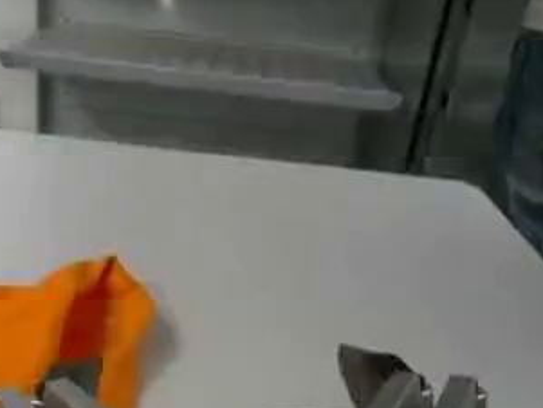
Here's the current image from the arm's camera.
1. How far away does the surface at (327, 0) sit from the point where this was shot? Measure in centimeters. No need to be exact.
161
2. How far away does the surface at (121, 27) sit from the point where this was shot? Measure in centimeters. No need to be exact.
163
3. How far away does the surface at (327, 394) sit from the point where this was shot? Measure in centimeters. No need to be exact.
34
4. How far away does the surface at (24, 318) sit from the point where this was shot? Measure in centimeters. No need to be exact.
31
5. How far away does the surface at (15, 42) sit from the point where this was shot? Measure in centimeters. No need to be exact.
143
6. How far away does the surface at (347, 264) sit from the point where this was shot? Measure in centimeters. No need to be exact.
48
